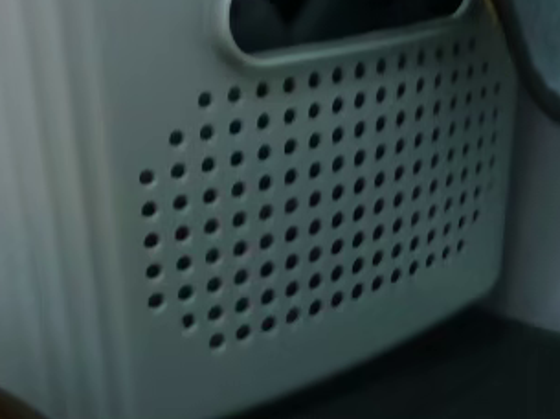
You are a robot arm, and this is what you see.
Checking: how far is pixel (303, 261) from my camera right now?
38.9 centimetres
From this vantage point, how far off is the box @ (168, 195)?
34.6 centimetres
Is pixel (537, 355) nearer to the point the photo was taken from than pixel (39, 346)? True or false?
False
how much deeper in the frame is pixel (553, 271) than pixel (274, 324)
9.4 centimetres
